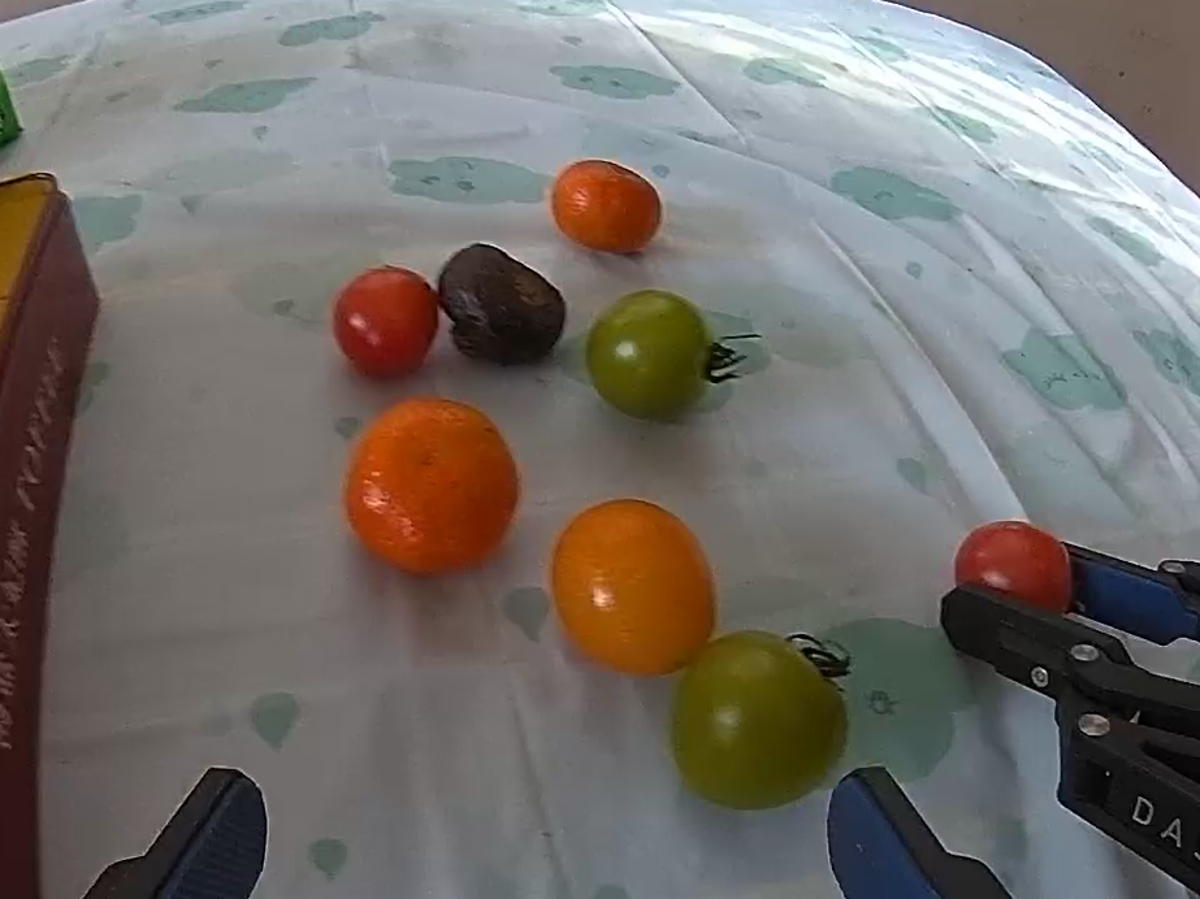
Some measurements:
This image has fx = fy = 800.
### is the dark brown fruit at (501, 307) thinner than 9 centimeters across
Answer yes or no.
yes

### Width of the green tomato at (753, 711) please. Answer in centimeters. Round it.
4 centimeters, roughly.

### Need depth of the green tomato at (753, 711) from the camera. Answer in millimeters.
150 millimeters.

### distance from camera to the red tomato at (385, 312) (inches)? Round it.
8 inches or so.

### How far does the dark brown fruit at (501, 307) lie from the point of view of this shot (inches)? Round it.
The dark brown fruit at (501, 307) sits about 8 inches away.

